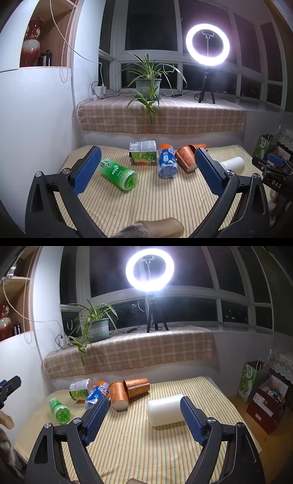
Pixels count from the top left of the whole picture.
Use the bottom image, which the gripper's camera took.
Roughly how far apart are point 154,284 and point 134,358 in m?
0.38

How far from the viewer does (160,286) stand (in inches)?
17.05

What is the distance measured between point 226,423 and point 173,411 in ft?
0.54

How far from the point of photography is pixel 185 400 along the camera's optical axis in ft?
0.33

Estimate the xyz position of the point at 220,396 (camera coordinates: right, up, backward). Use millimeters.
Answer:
(266, -100, -317)

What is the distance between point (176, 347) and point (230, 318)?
4.305 ft

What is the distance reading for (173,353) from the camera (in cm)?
47.3

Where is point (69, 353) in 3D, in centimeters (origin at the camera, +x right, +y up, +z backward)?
(-36.8, 6.9, -46.8)

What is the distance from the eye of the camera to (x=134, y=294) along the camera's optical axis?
100.7cm

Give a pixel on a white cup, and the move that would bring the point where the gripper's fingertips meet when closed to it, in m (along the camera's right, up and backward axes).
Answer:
[166, 410], offset (0.050, -0.063, -0.118)

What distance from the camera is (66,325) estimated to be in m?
0.78

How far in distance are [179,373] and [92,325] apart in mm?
512

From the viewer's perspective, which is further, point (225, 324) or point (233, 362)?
point (225, 324)

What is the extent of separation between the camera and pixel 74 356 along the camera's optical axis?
1.547ft

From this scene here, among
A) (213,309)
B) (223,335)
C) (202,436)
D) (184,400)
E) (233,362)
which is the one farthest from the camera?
(213,309)

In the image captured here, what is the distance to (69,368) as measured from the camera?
0.50 m

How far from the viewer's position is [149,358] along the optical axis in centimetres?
47.9

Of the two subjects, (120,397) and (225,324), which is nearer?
(120,397)
